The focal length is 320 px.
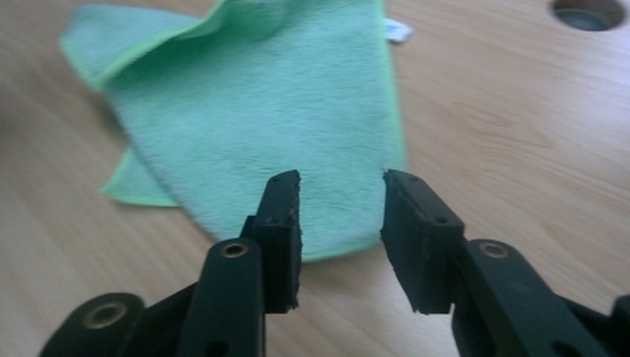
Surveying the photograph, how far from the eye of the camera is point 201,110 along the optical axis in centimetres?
22.7

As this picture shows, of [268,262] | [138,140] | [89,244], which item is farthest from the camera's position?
[138,140]

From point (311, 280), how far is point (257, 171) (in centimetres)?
7.3

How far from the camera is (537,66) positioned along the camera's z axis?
0.22 meters

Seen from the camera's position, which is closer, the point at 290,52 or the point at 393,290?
the point at 393,290

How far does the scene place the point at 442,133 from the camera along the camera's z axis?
0.20m

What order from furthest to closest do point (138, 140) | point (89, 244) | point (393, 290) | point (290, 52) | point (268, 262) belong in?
1. point (290, 52)
2. point (138, 140)
3. point (89, 244)
4. point (393, 290)
5. point (268, 262)

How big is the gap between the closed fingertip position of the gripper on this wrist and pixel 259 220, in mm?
42

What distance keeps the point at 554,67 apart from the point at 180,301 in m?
0.26

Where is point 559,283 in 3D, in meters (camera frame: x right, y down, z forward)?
(0.116, 0.050, 0.151)

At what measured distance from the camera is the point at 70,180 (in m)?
0.22

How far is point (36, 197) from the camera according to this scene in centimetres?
21.3

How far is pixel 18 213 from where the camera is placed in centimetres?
20.8

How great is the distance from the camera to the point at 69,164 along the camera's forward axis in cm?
22.3

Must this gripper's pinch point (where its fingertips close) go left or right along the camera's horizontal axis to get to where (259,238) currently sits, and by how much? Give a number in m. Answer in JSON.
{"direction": "left", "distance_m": 0.022}

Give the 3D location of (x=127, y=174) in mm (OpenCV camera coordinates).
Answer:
(-124, -2, 212)

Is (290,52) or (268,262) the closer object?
(268,262)

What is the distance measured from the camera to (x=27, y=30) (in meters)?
0.32

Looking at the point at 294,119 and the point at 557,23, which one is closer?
the point at 294,119

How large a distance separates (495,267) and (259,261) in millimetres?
48

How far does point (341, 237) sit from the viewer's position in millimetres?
172

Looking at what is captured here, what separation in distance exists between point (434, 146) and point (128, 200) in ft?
0.63

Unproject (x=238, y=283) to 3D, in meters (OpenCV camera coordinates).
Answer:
(-0.014, 0.020, 0.061)

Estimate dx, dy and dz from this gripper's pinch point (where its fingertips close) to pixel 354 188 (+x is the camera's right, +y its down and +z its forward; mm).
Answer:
(14, -1, 74)

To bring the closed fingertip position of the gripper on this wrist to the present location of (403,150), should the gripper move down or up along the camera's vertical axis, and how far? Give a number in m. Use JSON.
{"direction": "up", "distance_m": 0.023}

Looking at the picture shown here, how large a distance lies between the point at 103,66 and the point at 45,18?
21.8 centimetres

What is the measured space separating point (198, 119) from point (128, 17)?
80 millimetres
